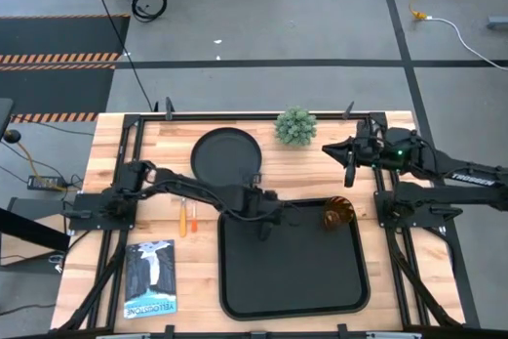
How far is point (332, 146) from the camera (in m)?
0.833
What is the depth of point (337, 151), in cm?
81.6
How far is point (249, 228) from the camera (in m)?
0.926
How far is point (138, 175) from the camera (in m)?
0.716
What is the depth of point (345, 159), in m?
0.788
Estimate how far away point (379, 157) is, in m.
0.770
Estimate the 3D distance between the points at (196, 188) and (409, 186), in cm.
61.7
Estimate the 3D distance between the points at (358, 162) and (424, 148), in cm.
15.7
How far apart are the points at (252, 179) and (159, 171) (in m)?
0.298
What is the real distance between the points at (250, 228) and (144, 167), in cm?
35.9
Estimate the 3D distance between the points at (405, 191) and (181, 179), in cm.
64.0
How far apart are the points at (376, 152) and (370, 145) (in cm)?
3.8
